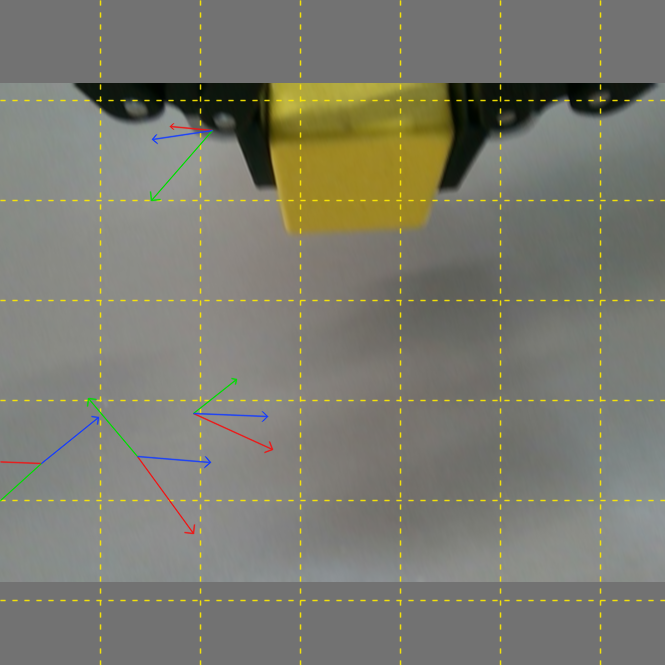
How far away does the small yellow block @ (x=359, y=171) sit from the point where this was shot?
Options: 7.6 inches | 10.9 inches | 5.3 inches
5.3 inches
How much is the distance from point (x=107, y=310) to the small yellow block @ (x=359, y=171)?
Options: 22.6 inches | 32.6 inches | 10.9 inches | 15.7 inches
10.9 inches
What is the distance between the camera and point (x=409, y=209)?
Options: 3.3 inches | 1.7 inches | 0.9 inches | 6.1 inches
6.1 inches
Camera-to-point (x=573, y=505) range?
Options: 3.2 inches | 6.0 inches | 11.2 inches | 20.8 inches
11.2 inches
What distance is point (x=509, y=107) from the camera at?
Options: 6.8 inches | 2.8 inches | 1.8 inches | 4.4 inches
4.4 inches
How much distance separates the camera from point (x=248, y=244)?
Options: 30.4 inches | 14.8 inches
14.8 inches
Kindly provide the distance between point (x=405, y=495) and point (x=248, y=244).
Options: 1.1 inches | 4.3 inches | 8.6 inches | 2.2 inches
8.6 inches
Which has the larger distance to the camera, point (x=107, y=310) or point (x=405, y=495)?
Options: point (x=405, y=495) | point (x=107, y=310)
point (x=107, y=310)
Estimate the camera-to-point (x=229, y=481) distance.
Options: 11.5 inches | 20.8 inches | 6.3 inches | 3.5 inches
11.5 inches
